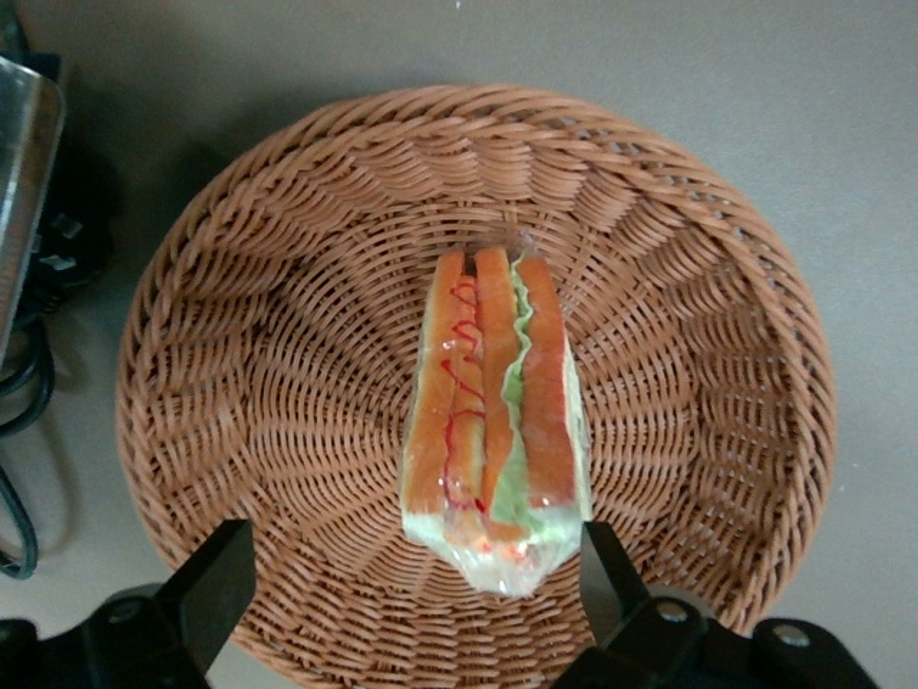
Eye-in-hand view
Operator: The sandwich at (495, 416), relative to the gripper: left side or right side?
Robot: Right
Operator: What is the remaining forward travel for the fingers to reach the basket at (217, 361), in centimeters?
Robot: Around 9.5 cm
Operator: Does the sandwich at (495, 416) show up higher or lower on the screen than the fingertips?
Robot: Higher
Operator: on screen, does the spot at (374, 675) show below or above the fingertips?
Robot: Below
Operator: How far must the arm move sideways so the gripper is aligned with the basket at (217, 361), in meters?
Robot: 0.099 m to the left
